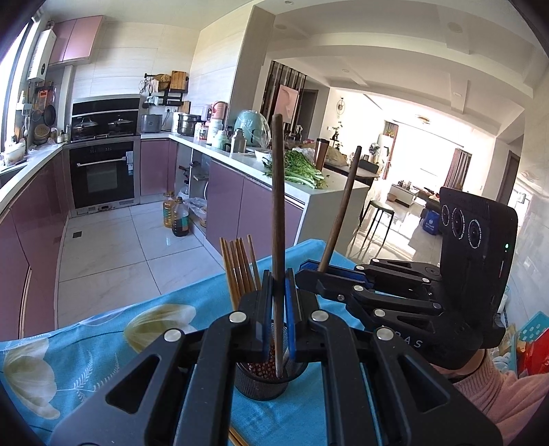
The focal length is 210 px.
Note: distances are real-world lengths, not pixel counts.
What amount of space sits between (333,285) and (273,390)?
179 millimetres

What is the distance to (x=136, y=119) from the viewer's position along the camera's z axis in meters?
1.729

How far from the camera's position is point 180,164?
1773 millimetres

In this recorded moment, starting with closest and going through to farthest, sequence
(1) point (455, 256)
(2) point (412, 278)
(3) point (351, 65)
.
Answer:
(1) point (455, 256) → (2) point (412, 278) → (3) point (351, 65)

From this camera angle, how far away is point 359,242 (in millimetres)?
2333

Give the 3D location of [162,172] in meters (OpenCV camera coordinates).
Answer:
(-1.225, -0.531, 1.977)

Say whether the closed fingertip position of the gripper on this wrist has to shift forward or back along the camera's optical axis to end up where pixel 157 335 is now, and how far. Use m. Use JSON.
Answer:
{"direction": "forward", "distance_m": 0.118}

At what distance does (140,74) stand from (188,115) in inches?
41.33

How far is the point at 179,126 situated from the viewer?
1726mm

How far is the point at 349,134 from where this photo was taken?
4.667 m

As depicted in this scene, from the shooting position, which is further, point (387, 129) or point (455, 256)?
point (387, 129)

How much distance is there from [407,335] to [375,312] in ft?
0.082

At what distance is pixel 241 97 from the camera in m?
1.550

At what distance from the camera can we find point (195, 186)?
5.282 ft

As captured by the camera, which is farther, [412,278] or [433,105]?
[433,105]

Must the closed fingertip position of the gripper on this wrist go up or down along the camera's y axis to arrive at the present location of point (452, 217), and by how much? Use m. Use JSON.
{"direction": "up", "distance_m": 0.038}

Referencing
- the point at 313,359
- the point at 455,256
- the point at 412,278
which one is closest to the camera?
the point at 313,359

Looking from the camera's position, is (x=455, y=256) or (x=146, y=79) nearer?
(x=455, y=256)

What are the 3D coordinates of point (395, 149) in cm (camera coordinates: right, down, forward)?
(315.4, -193.4, 477.7)

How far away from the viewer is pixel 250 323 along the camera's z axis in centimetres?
7.6

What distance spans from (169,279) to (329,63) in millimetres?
3709

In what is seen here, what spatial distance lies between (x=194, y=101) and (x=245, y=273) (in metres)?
2.456

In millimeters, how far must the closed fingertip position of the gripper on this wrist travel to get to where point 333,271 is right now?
49

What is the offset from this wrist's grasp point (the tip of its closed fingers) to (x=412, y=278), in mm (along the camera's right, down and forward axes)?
(111, 11, 11)

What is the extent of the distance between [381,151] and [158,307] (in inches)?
237.59

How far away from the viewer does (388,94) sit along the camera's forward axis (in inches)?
123.02

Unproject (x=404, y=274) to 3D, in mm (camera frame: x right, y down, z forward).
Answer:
(106, 43, 148)
